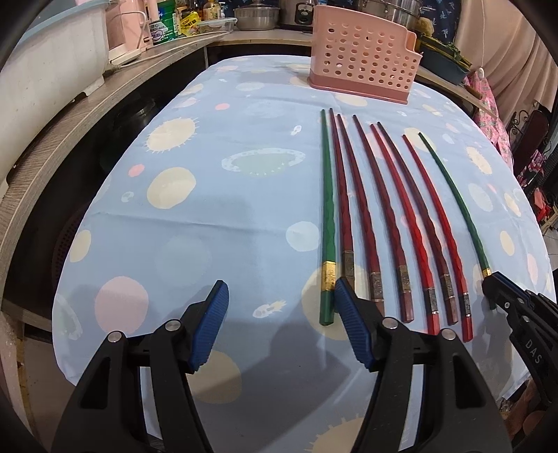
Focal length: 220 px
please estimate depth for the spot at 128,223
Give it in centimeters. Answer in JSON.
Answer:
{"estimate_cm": 14.6}
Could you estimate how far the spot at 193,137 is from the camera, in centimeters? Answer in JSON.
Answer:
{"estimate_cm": 20.5}
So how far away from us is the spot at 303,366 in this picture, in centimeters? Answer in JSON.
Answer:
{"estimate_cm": 10.1}
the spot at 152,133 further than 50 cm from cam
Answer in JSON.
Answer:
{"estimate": false}
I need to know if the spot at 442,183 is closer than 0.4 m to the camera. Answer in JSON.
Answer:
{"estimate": true}
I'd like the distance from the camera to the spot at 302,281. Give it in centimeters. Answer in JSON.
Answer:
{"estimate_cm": 12.9}
